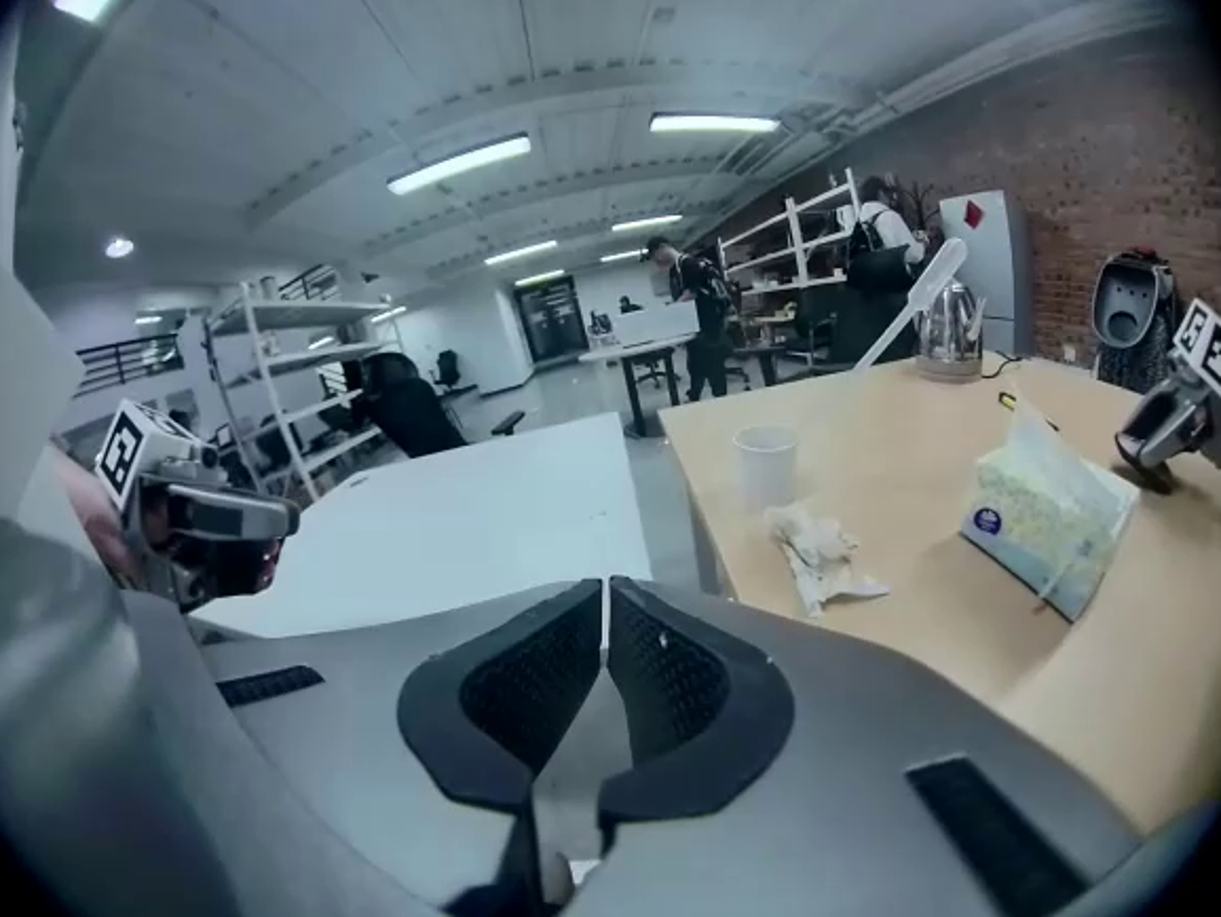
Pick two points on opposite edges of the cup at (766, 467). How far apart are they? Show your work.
Actual span ≈ 5.6 cm
Edge pixels: (740, 472), (795, 463)
Apparent span = √((795 - 740)² + (472 - 463)²) = 56 px
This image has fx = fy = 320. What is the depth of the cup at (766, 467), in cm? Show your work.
Depth = focal length × actual span / apparent span = 320 × 5.6 / 56 = 32.0 cm
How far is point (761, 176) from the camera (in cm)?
345.4
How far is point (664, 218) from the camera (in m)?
4.737
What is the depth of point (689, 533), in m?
1.439
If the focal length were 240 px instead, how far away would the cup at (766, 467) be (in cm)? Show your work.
Depth = focal length × actual span / apparent span = 240 × 5.6 / 56 = 24.0 cm
